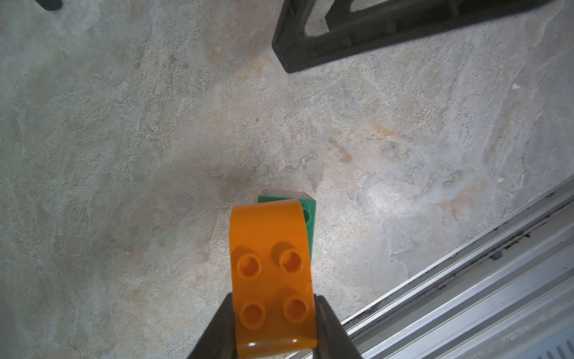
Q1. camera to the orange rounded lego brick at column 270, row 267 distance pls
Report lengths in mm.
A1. 73 millimetres

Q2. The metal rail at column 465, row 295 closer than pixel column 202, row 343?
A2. no

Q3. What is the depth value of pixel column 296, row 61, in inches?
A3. 3.7 inches

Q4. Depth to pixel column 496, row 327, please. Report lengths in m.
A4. 0.204 metres

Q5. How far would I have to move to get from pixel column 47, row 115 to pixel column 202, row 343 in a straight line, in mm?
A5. 252 millimetres

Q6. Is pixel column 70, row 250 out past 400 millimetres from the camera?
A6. no

